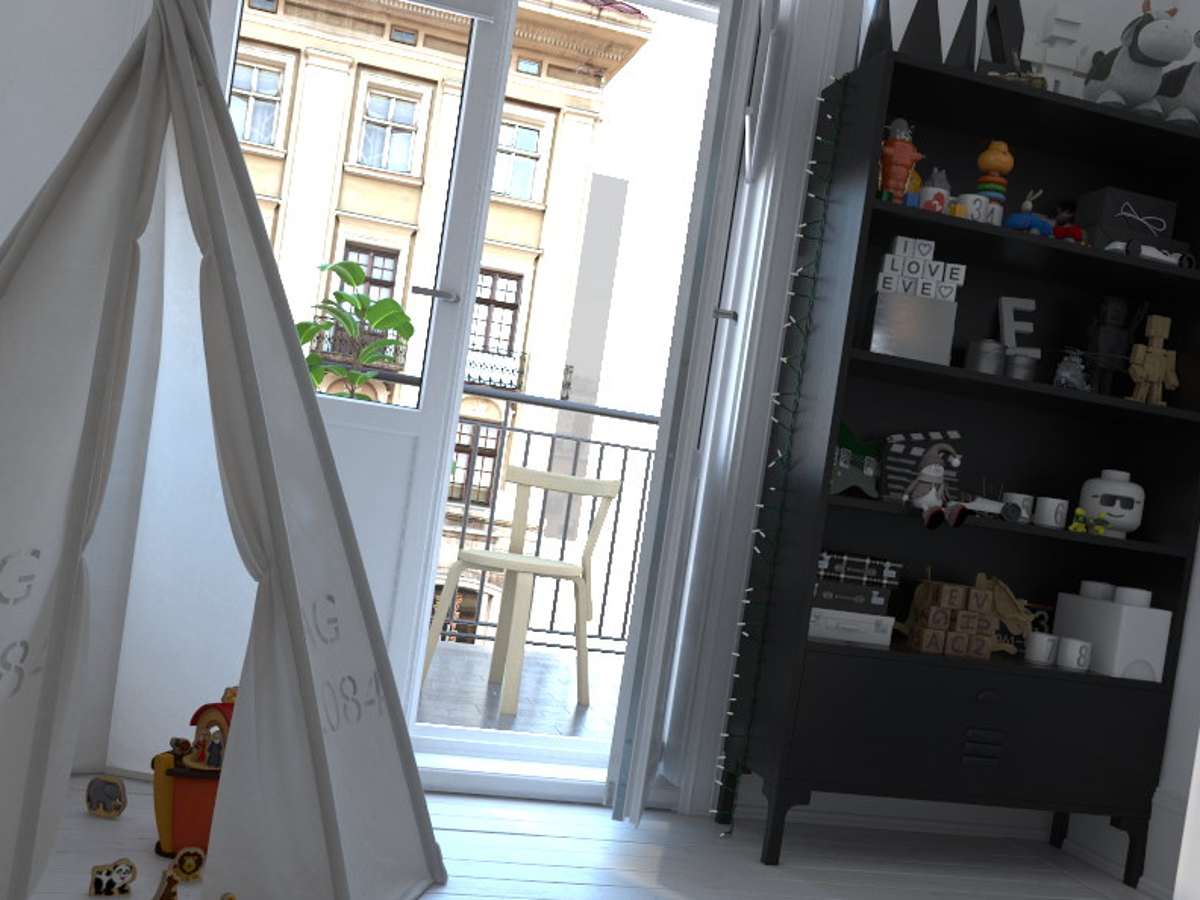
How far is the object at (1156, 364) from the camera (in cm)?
308.9
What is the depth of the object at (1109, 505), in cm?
310.4
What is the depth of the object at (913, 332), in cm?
288.3
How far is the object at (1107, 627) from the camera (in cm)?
310.7
